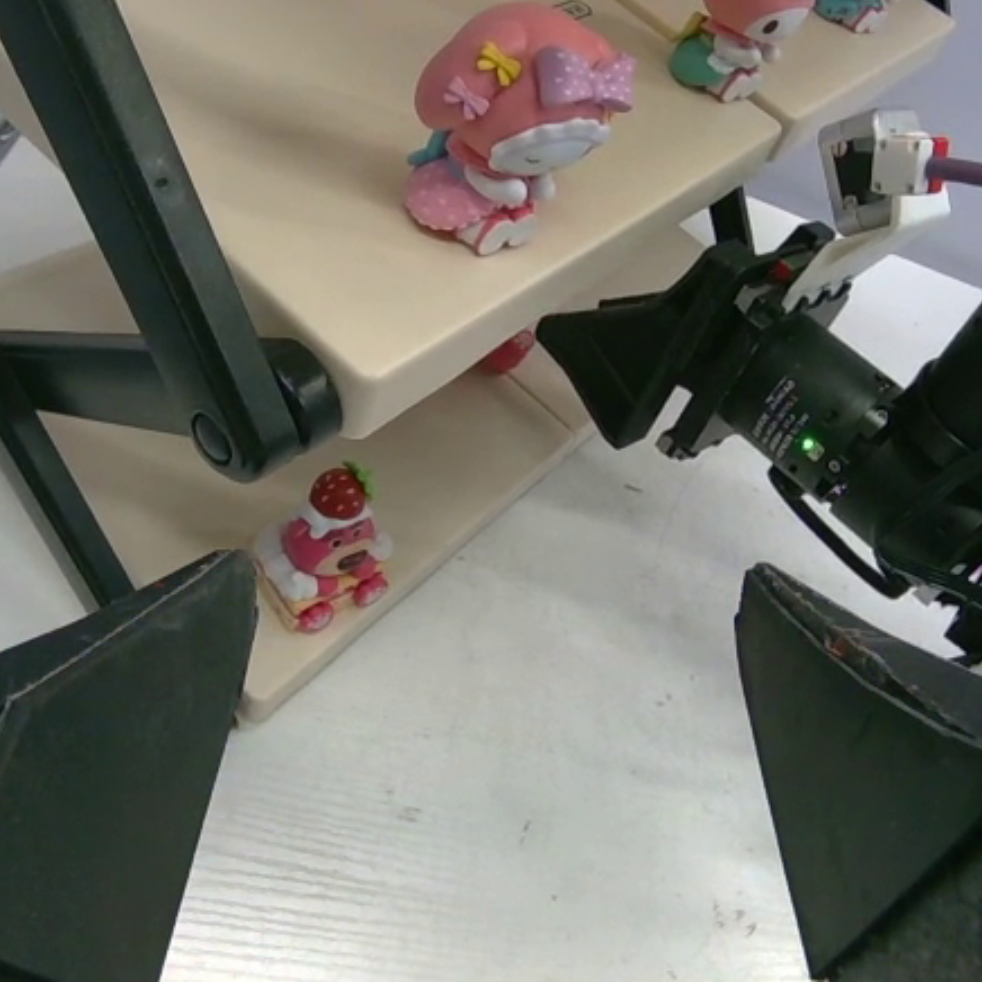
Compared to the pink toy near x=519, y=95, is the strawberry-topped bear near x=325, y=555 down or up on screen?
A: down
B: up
A
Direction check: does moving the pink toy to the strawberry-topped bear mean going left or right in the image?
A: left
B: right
A
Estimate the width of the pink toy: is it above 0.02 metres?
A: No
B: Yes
B
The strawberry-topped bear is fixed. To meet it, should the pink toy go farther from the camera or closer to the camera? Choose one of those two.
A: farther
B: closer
A
